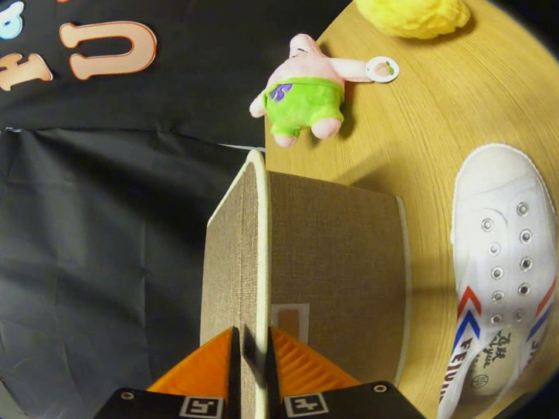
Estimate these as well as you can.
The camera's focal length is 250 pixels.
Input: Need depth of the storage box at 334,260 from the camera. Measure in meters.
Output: 0.197 meters
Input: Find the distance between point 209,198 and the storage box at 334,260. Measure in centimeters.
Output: 88.2 centimeters
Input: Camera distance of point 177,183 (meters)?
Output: 0.977 meters
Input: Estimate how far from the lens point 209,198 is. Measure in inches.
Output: 39.7 inches
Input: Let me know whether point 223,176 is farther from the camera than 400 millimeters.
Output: Yep
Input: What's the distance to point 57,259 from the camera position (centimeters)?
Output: 70.4 centimeters
